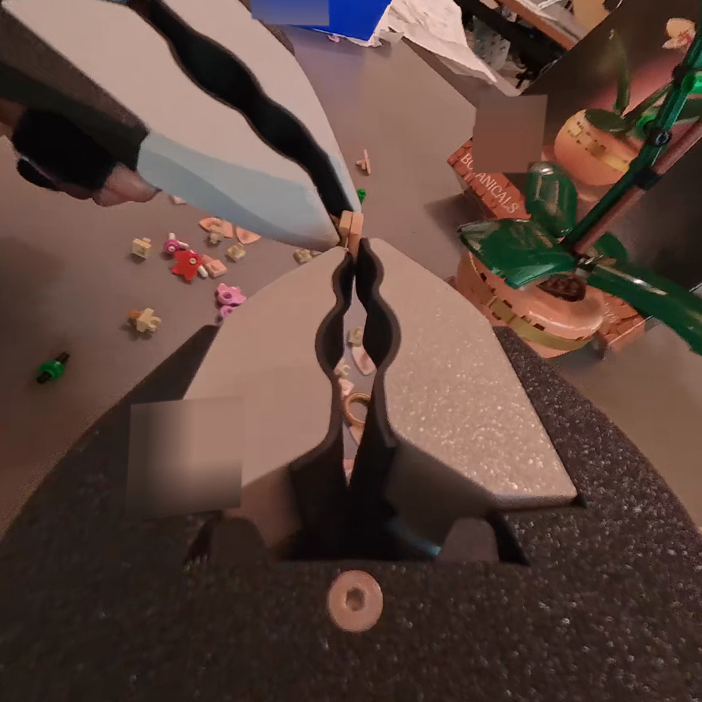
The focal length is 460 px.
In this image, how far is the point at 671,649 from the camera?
0.176ft

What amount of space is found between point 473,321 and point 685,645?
0.189 ft

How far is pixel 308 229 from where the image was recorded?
0.405ft

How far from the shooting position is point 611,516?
6.5cm

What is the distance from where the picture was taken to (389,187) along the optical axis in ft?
1.189

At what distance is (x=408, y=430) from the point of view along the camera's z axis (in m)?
0.075

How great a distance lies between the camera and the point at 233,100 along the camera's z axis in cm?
12.8

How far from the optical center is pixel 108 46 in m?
0.100

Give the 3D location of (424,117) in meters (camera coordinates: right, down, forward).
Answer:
(0.083, -0.268, 0.479)

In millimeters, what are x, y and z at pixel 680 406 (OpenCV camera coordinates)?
(244, 37, 342)

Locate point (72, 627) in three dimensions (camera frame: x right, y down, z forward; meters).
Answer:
(-0.029, 0.028, 0.053)

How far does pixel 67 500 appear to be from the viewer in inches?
2.63

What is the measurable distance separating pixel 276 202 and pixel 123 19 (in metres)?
0.059

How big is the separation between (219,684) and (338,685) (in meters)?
0.011

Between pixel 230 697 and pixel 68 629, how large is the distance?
2.1cm

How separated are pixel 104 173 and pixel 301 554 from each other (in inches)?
5.73

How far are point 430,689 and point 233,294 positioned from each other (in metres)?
0.208

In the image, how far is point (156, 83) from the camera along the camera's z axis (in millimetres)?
103
